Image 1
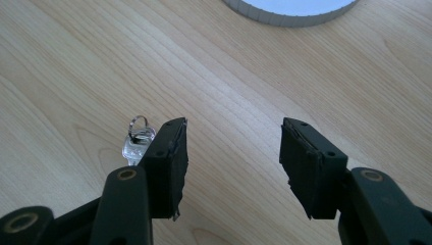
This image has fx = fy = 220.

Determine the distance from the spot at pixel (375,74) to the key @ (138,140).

That's roughly 208 mm.

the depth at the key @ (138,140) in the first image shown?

Its depth is about 175 mm.

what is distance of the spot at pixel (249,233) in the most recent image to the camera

Estimated at 172 mm.

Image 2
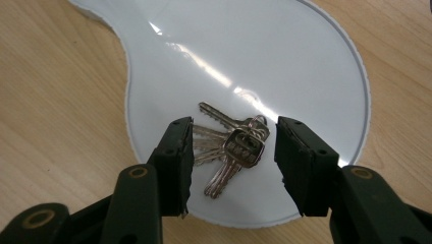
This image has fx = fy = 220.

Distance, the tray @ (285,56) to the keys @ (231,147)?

Around 77 mm.

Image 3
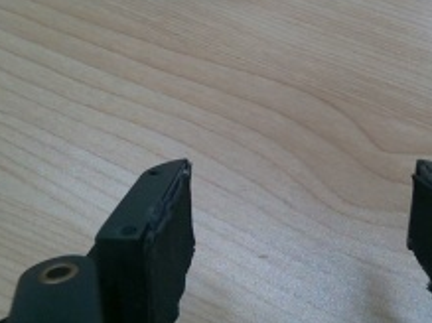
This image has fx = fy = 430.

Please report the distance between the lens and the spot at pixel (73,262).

I'd say 71 mm.

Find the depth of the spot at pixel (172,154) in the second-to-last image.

Its depth is about 72 mm.

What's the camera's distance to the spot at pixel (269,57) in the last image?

About 177 mm.

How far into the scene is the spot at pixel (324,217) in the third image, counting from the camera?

That's 137 mm.

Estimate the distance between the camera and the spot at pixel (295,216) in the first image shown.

Approximately 174 mm.

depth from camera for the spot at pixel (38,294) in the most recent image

Somewhere near 64 mm.

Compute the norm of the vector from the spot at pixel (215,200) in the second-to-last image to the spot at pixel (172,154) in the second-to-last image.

Best guess: 92 mm.

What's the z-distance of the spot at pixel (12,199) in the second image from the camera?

It's about 171 mm away.

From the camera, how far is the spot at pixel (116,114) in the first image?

That's 188 mm.

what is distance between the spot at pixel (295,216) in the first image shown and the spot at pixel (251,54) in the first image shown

It comes to 139 mm.

